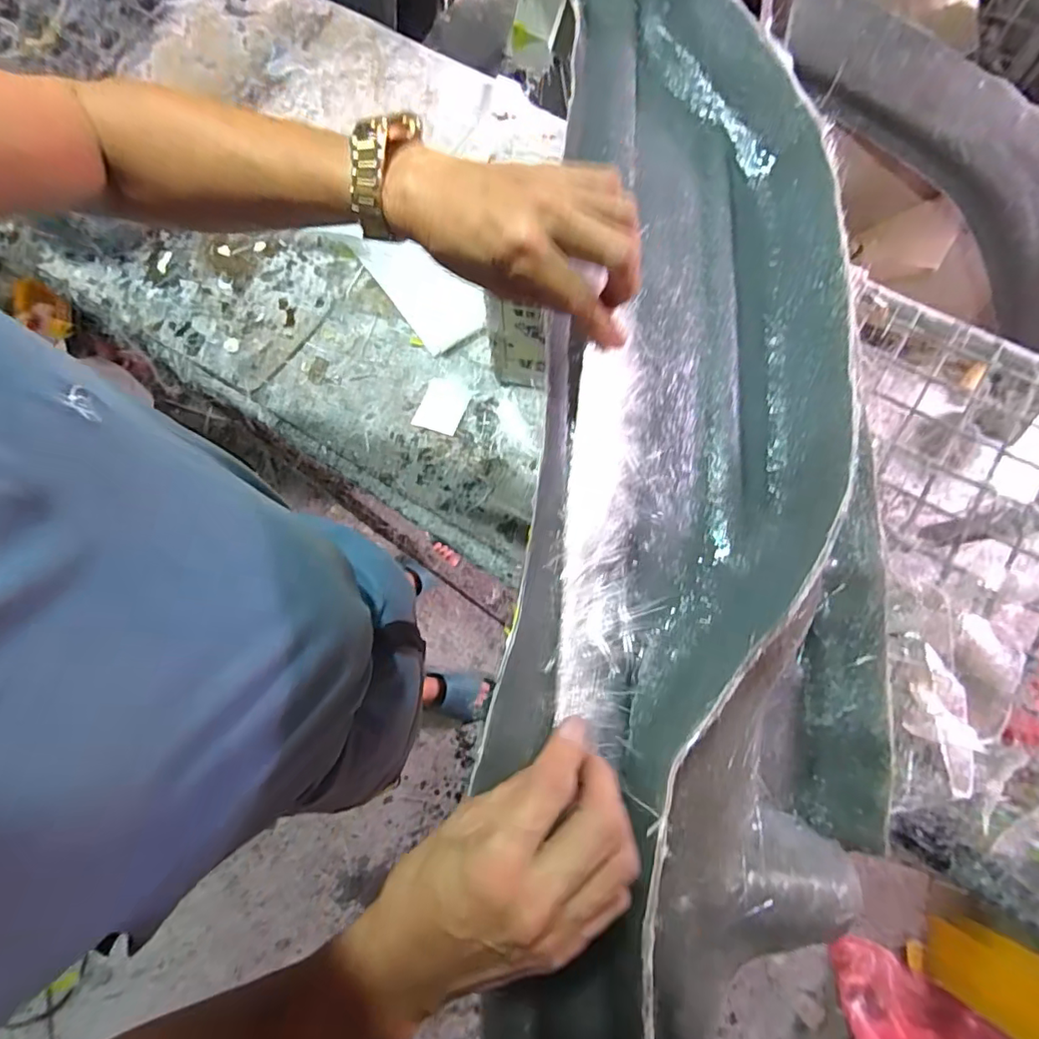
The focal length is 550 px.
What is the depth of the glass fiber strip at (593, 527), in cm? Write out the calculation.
Endpoints: (619, 350), (603, 753)
Actual size ~ 23.2 cm
Size in pixels = sqrt((619 - 603)**2 + (753 - 350)**2) = 403 px
Depth = focal length * actual size / size in pixels = 550 * 23.2 / 403 = 31.7 cm
